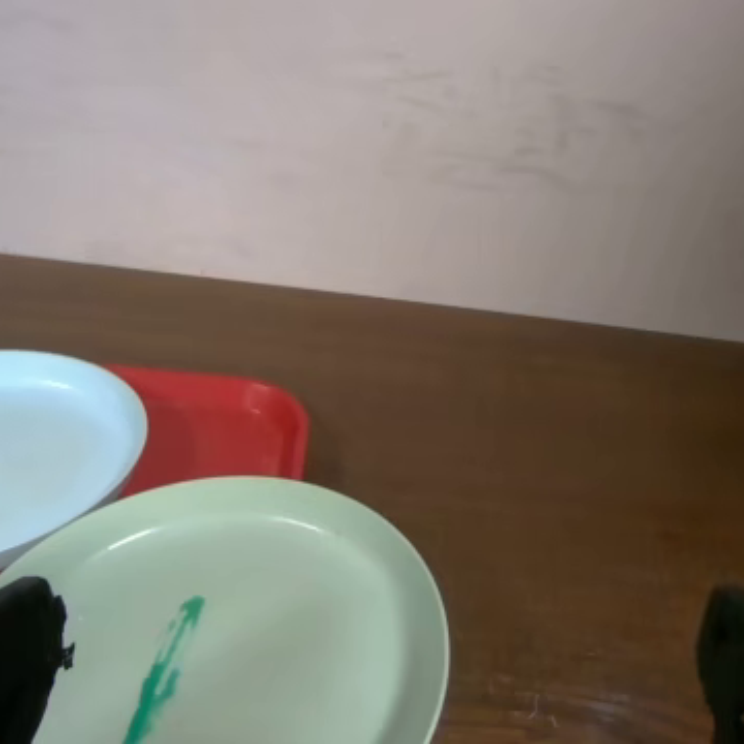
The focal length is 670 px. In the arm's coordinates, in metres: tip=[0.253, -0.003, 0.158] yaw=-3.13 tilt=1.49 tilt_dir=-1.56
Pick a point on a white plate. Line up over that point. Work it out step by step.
White plate: pixel (255, 627)
Spot straight below the gripper: below the image
Error right in the image ≈ -0.035 m
Error up in the image ≈ 0.125 m
Image right, in the arm's axes = (cos(yaw), sin(yaw)) = (cos(-3.13), sin(-3.13)) = (-1.000, -0.012)
Image up, in the arm's axes = (-sin(yaw), cos(yaw)) = (0.012, -1.000)
Move = error right * image right + error up * image up = -0.035 * (-1.000, -0.012) + 0.125 * (0.012, -1.000) = (0.037, -0.125) m
New position = tip + move = (0.253, -0.003) + (0.037, -0.125) = (0.290, -0.128) m
Length of the move = sqrt(0.037^2 + (-0.125)^2) = 0.130 m
Lined up to begin with (within 0.02 m)? 0.130 >= 0.02, so no
